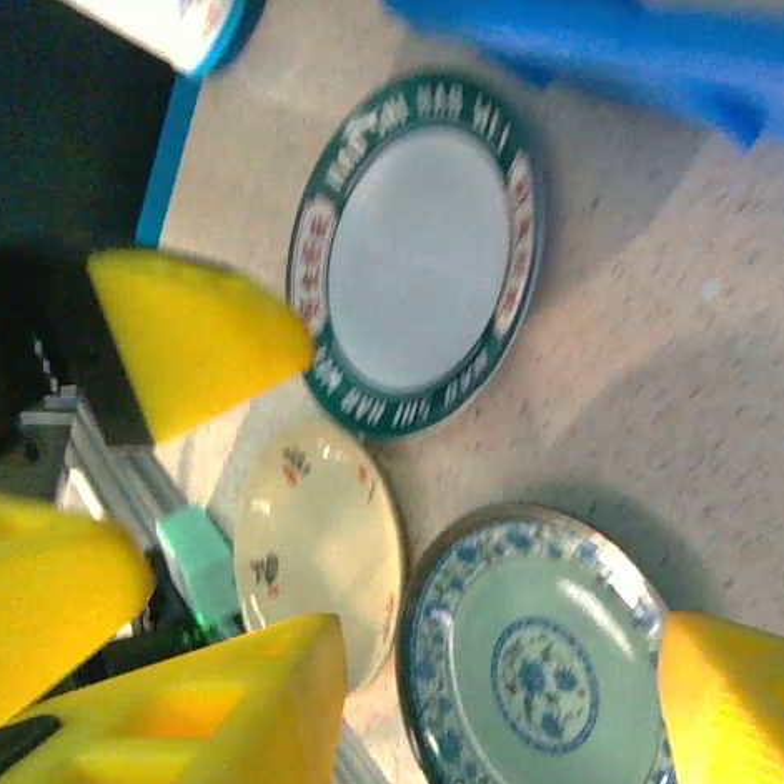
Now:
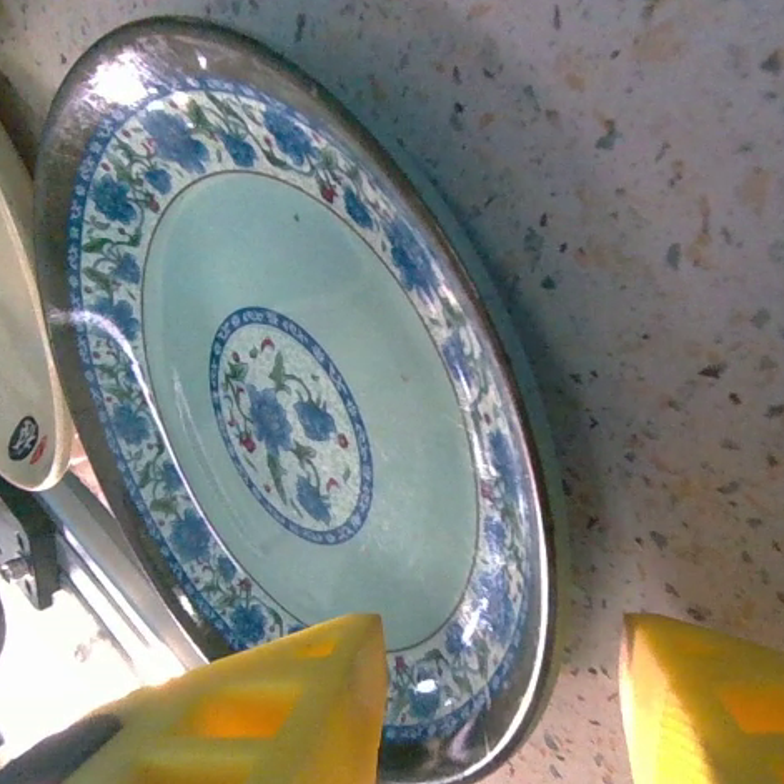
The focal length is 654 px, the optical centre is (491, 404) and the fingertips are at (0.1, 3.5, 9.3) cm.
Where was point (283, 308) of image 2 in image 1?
[559, 621]
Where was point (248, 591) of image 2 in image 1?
out of view
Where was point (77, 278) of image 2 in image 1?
[427, 586]
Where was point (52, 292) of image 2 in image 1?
[415, 589]
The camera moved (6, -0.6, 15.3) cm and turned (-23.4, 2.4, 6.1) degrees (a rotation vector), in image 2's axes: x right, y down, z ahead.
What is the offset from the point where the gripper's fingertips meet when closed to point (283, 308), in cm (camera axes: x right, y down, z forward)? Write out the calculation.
Match in image 1: (559, 621)
Lens distortion: small
With the camera's turn undone = (559, 621) rotated by (23.4, -2.4, -6.1) degrees = (536, 340)
Parallax in x = 536 − 283 = 253 px
Pixels from centre = 536 − 491 = 45 px
Depth = (focal length × move right − pixels from centre × move ahead) ÷ parallax = (654 × 6 − 45 × 15.3) ÷ 253 = (3924 − 688.5) ÷ 253 = 3235.5 ÷ 253 = 12.8 cm
Right of the camera = (x − centre x) × depth ÷ focal length = (283 − 491) × 12.8 ÷ 654 = -4.1 cm
Down from the camera = (y − centre y) × depth ÷ focal length = (308 − 404) × 12.8 ÷ 654 = -1.9 cm
From the fingertips = (right, down, depth) − fingertips = (-4.1, -1.9, 12.8) − (0.1, 3.5, 9.3) = (-4.2, -5.4, 3.5) cm
Between the fingers? no
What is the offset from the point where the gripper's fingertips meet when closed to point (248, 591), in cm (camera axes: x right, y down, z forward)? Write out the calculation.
Match in image 1: out of view, so can't triangulate
Estimated depth ≈ 16.8 cm
Right of the camera = (x − centre x) × depth ÷ focal length = (248 − 491) × 16.8 ÷ 654 = -6.2 cm
Down from the camera = (y − centre y) × depth ÷ focal length = (591 − 404) × 16.8 ÷ 654 = 4.8 cm
From the fingertips = (right, down, depth) − fingertips = (-6.2, 4.8, 16.8) − (0.1, 3.5, 9.3) = (-6.3, 1.3, 7.5) cm
Between the fingers? no
